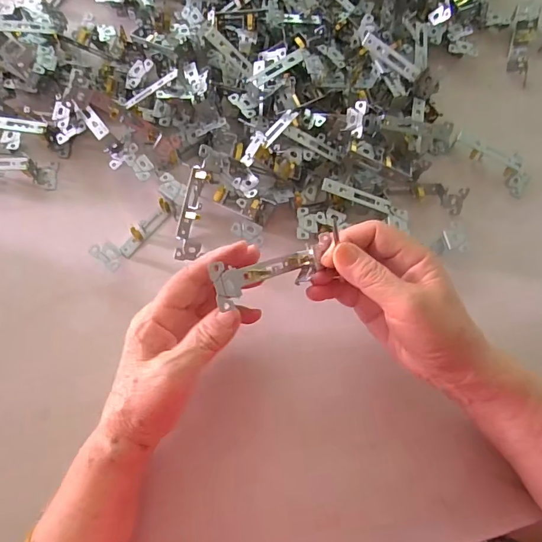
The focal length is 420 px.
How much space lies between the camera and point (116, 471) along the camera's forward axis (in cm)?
28.6

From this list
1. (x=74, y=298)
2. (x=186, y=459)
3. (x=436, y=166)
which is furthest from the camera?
(x=436, y=166)

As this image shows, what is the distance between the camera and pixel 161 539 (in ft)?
1.028

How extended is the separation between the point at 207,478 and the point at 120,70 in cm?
41.7

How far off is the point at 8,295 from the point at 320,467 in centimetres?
32.6

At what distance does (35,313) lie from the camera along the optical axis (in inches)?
15.59

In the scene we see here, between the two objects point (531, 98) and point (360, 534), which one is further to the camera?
point (531, 98)

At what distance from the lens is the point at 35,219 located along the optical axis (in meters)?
0.423

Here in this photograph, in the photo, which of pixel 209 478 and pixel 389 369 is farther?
pixel 389 369

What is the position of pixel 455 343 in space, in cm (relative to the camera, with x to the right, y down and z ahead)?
(12.6, 5.0, 28.8)

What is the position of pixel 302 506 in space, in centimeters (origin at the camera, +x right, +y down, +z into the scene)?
(2.5, 18.9, 33.9)

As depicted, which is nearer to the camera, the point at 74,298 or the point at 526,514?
the point at 526,514

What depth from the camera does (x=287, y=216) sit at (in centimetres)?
41.7

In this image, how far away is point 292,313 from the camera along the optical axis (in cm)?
38.5

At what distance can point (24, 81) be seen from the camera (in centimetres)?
43.8

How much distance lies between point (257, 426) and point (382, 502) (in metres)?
0.117

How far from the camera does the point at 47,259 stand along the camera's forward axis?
410mm

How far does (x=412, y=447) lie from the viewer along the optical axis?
0.351 m

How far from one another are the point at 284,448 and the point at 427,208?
0.883 feet

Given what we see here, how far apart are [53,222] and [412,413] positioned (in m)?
0.382

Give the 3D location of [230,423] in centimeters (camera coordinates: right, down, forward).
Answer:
(-3.3, 12.6, 34.8)

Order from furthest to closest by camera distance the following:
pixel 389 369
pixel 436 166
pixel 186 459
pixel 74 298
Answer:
pixel 436 166, pixel 74 298, pixel 389 369, pixel 186 459

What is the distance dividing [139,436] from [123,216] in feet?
0.714
